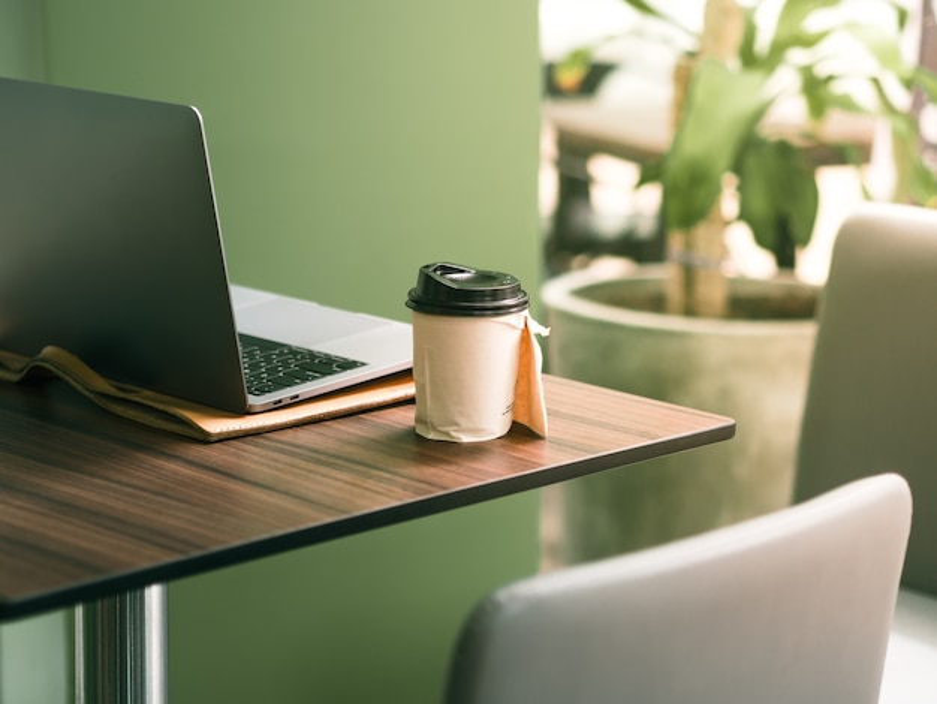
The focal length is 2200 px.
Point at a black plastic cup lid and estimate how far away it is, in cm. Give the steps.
Location: (466, 291)
Edge pixels: (410, 289), (529, 298)
Apparent size = sqrt((529 - 410)^2 + (298 - 289)^2) = 119 px
Physical size ≈ 8.5 cm
Depth = focal length * physical size / apparent size = 2200 * 8.5 / 119 = 157.1 cm
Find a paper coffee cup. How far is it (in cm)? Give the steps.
Location: (466, 351)
Edge pixels: (463, 441), (467, 267)
Apparent size = sqrt((467 - 463)^2 + (441 - 267)^2) = 174 px
Physical size ≈ 12.5 cm
Depth = focal length * physical size / apparent size = 2200 * 12.5 / 174 = 158.0 cm
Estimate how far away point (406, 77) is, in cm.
219.8
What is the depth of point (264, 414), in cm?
160.9
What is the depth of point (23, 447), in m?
1.564
